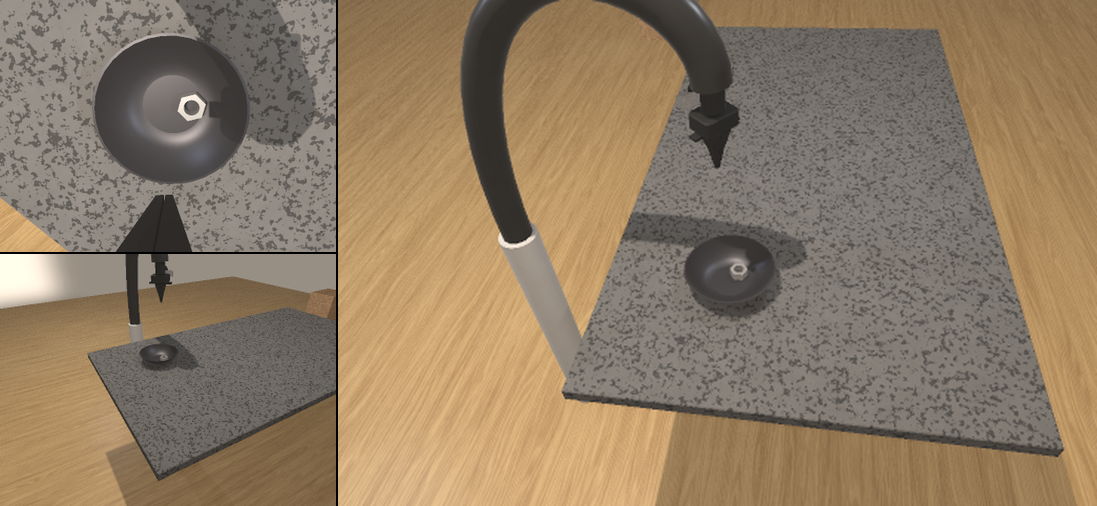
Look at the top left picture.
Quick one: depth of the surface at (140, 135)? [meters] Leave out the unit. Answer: 0.385
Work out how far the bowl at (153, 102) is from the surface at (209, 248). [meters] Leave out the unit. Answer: 0.254
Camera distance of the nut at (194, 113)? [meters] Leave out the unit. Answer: 0.365
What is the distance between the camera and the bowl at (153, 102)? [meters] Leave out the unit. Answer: 0.375
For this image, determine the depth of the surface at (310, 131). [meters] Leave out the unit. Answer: 0.377
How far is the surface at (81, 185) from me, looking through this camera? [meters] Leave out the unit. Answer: 0.430
